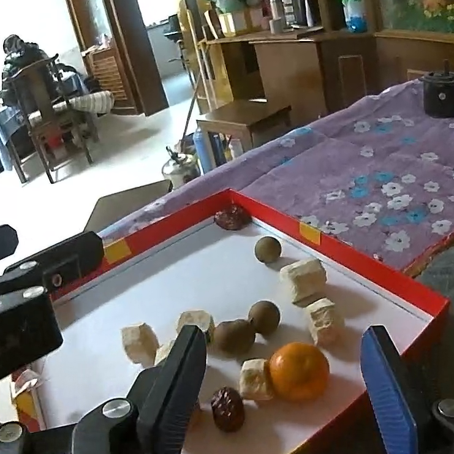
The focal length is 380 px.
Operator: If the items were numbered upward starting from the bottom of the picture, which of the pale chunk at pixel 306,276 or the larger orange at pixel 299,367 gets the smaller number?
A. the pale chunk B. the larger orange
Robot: B
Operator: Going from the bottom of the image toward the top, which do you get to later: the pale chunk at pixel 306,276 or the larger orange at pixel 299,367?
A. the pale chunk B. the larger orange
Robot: A
